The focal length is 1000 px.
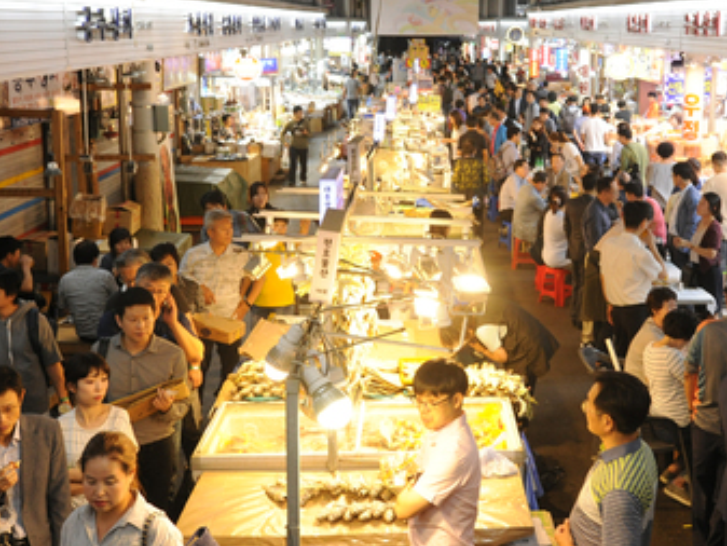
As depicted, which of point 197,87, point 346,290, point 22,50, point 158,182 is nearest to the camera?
point 346,290

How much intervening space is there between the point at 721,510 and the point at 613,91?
18173 millimetres

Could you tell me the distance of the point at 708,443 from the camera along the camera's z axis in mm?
5577

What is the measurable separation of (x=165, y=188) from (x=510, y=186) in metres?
4.72

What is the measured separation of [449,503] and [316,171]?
18.2 meters

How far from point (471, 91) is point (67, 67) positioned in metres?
19.1

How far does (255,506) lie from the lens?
5416 mm

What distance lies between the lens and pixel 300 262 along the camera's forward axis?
5475 millimetres

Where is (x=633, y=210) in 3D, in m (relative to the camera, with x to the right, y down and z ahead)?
(2.17, -0.50, 7.88)

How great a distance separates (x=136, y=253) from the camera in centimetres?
714

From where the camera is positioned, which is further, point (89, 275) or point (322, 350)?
point (89, 275)

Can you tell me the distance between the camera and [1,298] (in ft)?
19.3

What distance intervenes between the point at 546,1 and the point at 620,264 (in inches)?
899

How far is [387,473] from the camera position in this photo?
5476mm

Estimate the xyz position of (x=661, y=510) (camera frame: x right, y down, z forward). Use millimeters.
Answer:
(1985, 1590, 6554)

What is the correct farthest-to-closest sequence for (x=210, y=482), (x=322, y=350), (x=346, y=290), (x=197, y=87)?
1. (x=197, y=87)
2. (x=346, y=290)
3. (x=210, y=482)
4. (x=322, y=350)

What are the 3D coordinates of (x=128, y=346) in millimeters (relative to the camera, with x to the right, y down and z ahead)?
(-1274, 399, 5726)

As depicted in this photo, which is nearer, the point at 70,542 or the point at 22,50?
the point at 70,542

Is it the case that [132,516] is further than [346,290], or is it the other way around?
[346,290]

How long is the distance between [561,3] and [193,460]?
21.6 m

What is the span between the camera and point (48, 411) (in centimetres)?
622

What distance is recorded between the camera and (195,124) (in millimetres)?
19127

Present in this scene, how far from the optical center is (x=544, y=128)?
1599 cm
